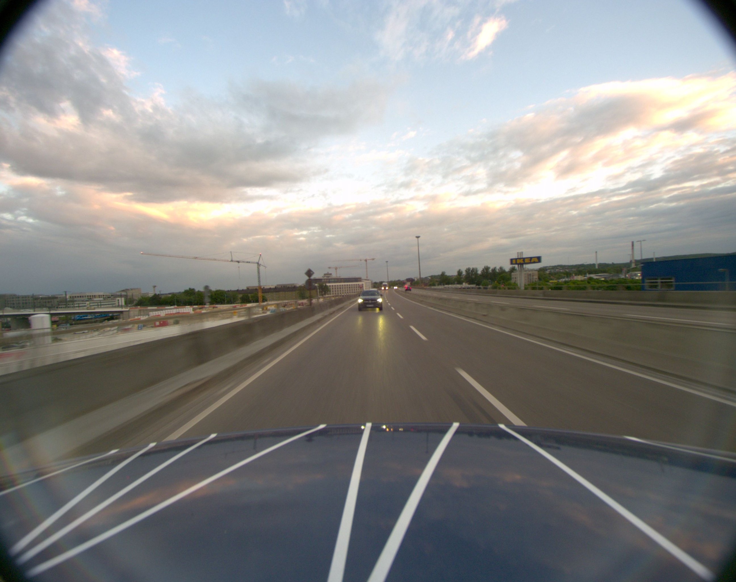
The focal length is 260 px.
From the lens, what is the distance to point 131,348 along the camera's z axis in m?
10.8

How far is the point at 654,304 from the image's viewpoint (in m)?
13.5

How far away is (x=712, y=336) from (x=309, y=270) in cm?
1394

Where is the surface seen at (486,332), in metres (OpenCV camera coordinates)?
(4.26, 1.39, 9.43)

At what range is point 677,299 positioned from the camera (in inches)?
502

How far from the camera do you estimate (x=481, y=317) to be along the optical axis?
497 inches

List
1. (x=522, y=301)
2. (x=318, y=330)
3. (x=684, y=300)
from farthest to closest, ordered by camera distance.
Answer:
(x=522, y=301)
(x=684, y=300)
(x=318, y=330)

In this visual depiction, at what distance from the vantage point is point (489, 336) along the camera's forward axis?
8.67m

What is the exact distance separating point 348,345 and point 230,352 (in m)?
3.16

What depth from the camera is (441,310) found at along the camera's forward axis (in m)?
18.5

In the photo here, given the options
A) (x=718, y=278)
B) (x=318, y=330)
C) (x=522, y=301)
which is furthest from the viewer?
(x=718, y=278)

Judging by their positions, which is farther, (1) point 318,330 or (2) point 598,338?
(1) point 318,330

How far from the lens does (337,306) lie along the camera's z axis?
75.9 feet

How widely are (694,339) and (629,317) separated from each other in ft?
39.0

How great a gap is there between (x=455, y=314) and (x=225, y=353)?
12.5 metres

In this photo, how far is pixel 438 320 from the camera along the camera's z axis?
42.0 ft

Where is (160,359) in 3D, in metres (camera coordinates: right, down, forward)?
(-3.39, 1.05, 4.19)

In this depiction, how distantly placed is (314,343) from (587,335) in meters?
7.57

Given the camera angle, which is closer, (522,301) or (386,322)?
(386,322)

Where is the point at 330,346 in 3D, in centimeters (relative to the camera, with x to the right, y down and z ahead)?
(-116, 158, 779)

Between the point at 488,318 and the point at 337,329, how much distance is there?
22.9ft

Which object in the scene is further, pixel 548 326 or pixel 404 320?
pixel 404 320

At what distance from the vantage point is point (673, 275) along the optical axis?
44.5 metres
